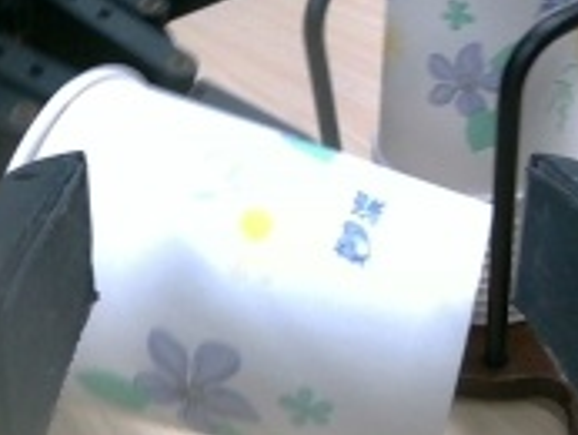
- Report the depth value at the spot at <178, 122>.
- Approx. 5.3 inches
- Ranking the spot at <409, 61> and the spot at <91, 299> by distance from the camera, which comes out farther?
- The spot at <409, 61>
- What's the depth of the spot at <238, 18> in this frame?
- Approx. 20.9 inches
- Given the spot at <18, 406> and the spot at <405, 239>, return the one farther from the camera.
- The spot at <405, 239>
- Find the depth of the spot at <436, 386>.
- Approx. 4.7 inches
